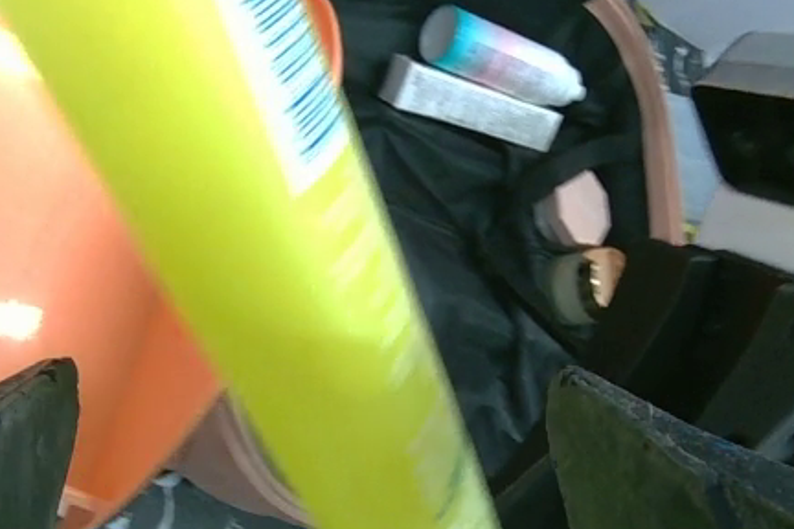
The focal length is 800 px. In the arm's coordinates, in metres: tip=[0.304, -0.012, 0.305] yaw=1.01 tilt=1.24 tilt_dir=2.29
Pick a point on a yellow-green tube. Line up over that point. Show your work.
Yellow-green tube: pixel (293, 259)
Going straight down, the gripper lands at: (309, 379)
Offset right in the image ≈ -0.024 m
Offset up in the image ≈ 0.013 m
Image right, in the arm's axes = (cos(yaw), sin(yaw)) = (cos(1.01), sin(1.01)) = (0.532, 0.847)
Image up, in the arm's axes = (-sin(yaw), cos(yaw)) = (-0.847, 0.532)
Move = offset right × image right + offset up × image up = -0.024 × (0.532, 0.847) + 0.013 × (-0.847, 0.532) = (-0.024, -0.013) m
Goal = tip + move = (0.304, -0.012) + (-0.024, -0.013) = (0.280, -0.025) m
Distance to move = √((-0.024)² + (-0.013)²) = 0.027 m
Already lined up (within 0.02 m)? 0.027 ≥ 0.02, so no
